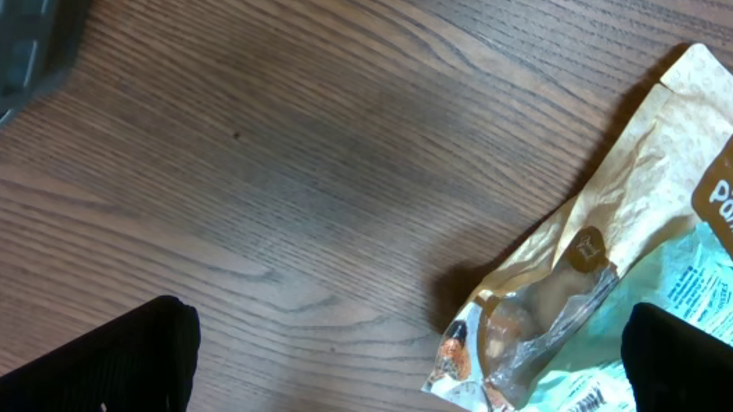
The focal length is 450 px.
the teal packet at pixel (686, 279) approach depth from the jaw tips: 8.5 cm
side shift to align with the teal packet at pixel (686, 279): 12.6 cm right
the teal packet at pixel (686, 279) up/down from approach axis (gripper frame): 6.2 cm down
